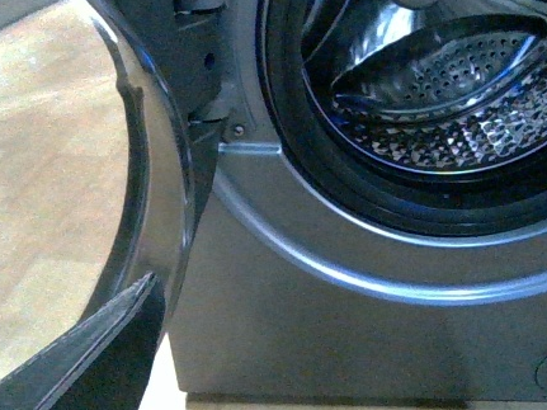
Need depth of pixel (345,220) from the camera. Tell me briefly. The distance from the camera to pixel (345,220) is 0.510 m.
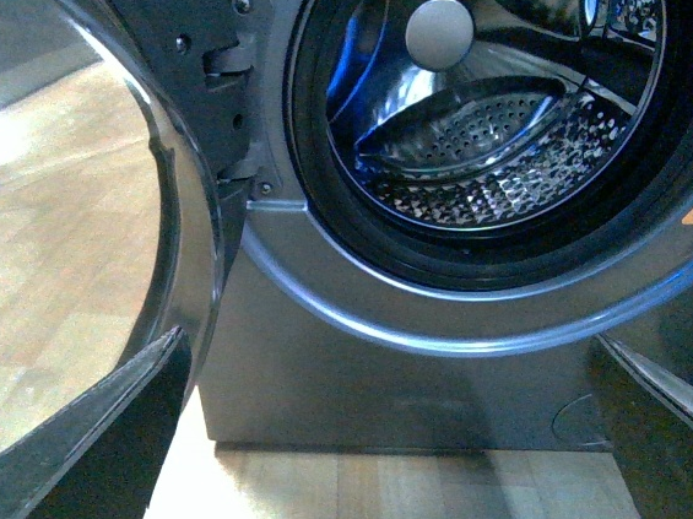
Need depth of pixel (578,295) from the camera. Tell me briefly. The distance from the camera to pixel (578,295) is 0.526 m.
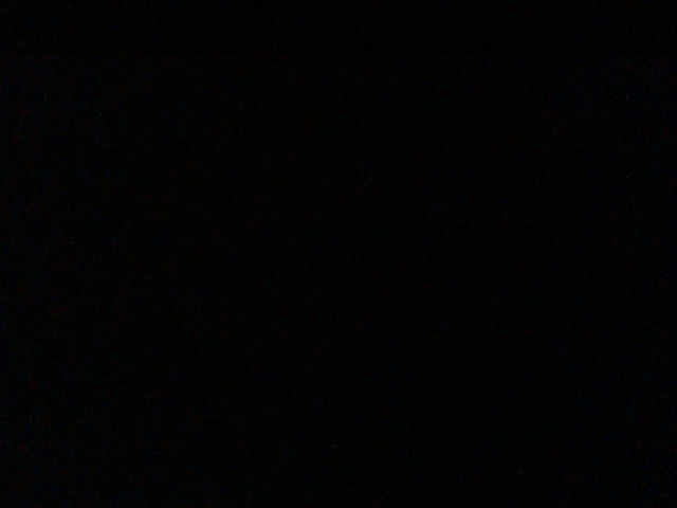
Need depth of pixel (119,16) from the camera. Tell me briefly. The distance from the camera to pixel (119,16) is 0.021 m.
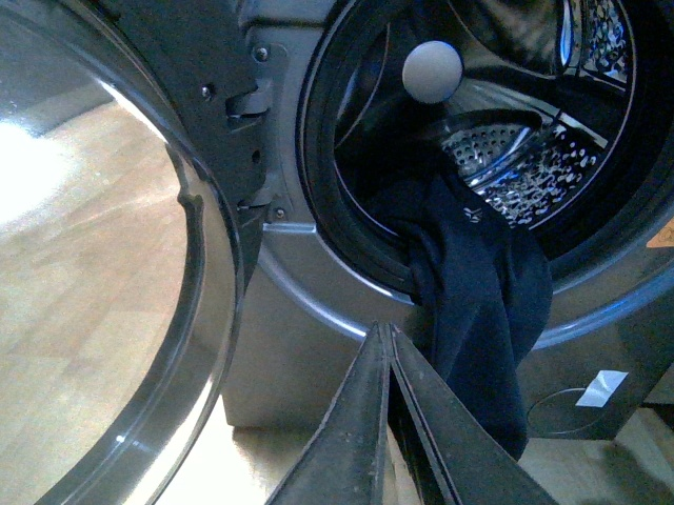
Need depth of pixel (555,456) from the camera. Tell me briefly. The distance from the camera to pixel (555,456) is 0.658 m.
